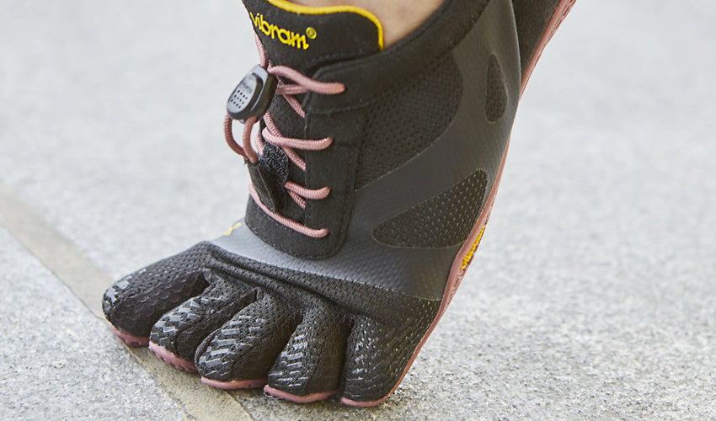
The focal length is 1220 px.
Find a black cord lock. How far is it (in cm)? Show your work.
Pixel: (252, 94)
Endpoints: (233, 118), (269, 73)
Size in pixels = √((269 - 233)² + (118 - 73)²) = 58 px
True size ≈ 2.3 cm
Distance = focal length × true size / size in pixels = 1220 × 2.3 / 58 = 48.4 cm
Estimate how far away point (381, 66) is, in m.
0.469
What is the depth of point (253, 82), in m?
0.493
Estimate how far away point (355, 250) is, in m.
0.498
